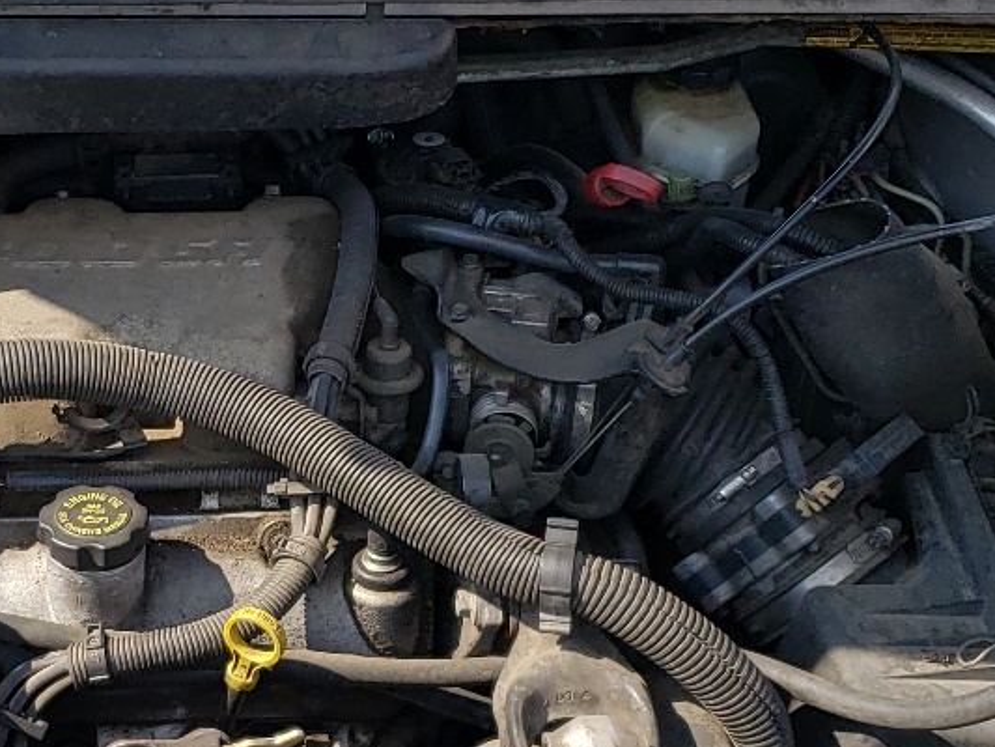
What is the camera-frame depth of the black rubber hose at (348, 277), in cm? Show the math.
Edges: (350, 165), (333, 415)
True size across the line of sight ~ 13.4 cm
Apparent size = sqrt((350 - 333)**2 + (415 - 165)**2) = 251 px
Focal length ~ 2240 px
Depth = focal length * true size / apparent size = 2240 * 13.4 / 251 = 119.6 cm
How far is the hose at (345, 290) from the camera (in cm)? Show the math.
Edges: (350, 165), (335, 417)
True size across the line of sight ~ 13.5 cm
Apparent size = sqrt((350 - 335)**2 + (417 - 165)**2) = 252 px
Depth = focal length * true size / apparent size = 2240 * 13.5 / 252 = 120.0 cm
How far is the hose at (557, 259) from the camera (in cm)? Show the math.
Edges: (387, 217), (691, 305)
True size across the line of sight ~ 16.7 cm
Apparent size = sqrt((691 - 387)**2 + (305 - 217)**2) = 316 px
Depth = focal length * true size / apparent size = 2240 * 16.7 / 316 = 118.4 cm
